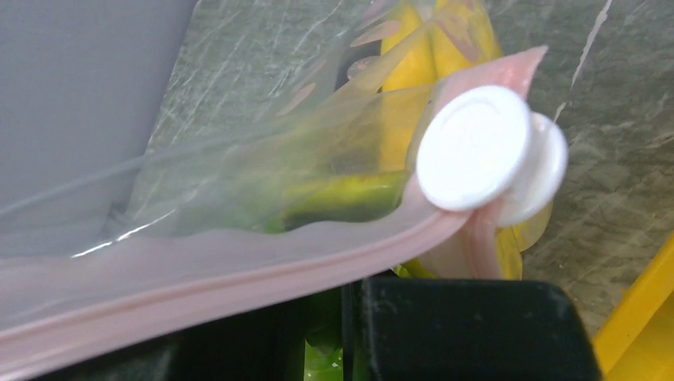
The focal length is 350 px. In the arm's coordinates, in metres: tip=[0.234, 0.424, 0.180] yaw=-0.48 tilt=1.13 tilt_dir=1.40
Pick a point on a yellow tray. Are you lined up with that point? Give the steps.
Yellow tray: pixel (635, 333)
Spot straight below the gripper: (442, 239)
Error right in the picture ≈ 0.112 m
Error up in the picture ≈ -0.050 m
Picture right, in the arm's axes = (cos(yaw), sin(yaw)) = (cos(-0.48), sin(-0.48)) = (0.887, -0.462)
Picture up, in the arm's axes = (-sin(yaw), cos(yaw)) = (0.462, 0.887)
Move = error right × picture right + error up × picture up = 0.112 × (0.887, -0.462) + (-0.050) × (0.462, 0.887) = (0.076, -0.096) m
New position = tip + move = (0.234, 0.424) + (0.076, -0.096) = (0.310, 0.328) m
Length of the move = √(0.076² + (-0.096)²) = 0.122 m
Lined up (within 0.02 m)? 0.122 ≥ 0.02, so no
